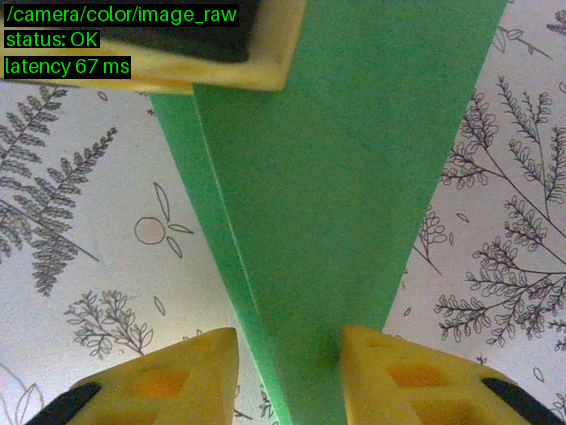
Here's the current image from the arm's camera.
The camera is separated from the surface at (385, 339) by 8 cm.
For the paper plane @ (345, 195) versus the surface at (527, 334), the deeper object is the surface at (527, 334).
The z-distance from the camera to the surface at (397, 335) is 11 cm.
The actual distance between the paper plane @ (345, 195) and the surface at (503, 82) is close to 8 cm.
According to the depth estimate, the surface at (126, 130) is 10 cm from the camera.
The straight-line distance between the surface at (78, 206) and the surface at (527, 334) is 15 cm.
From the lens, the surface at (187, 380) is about 7 cm away.
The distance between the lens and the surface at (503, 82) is 12 cm.
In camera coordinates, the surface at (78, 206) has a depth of 10 cm.
